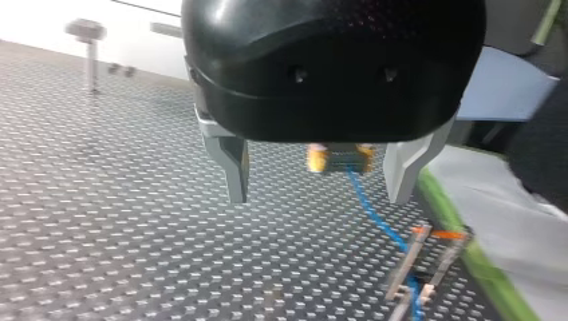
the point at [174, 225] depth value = 0.44 meters.
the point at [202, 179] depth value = 0.53 meters.
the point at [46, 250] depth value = 0.36 meters.
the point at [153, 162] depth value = 0.53 meters.
